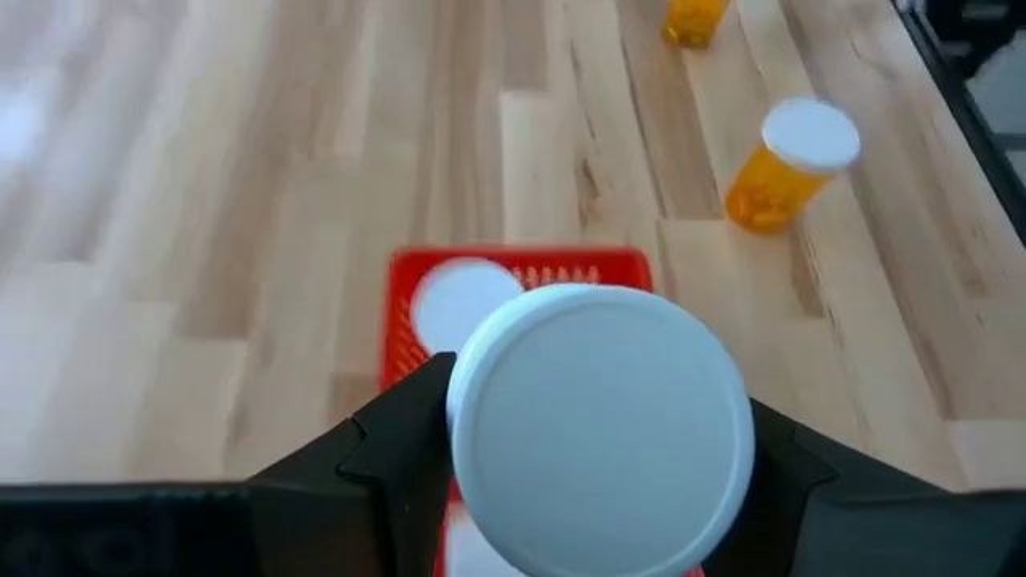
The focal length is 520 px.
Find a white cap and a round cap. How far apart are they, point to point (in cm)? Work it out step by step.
White cap: at (600, 409), depth: about 6.5 cm
Round cap: at (468, 286), depth: about 20.7 cm
Gap across the image: about 3.4 cm
Depth gap = 20.7 - 6.5 = 14.2 cm
Distance = sqrt(gap across the image^2 + depth gap^2) = sqrt(3.4^2 + 14.2^2) = 14.6 cm
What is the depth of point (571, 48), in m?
0.375
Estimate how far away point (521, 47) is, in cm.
37.3
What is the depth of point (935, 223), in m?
0.322
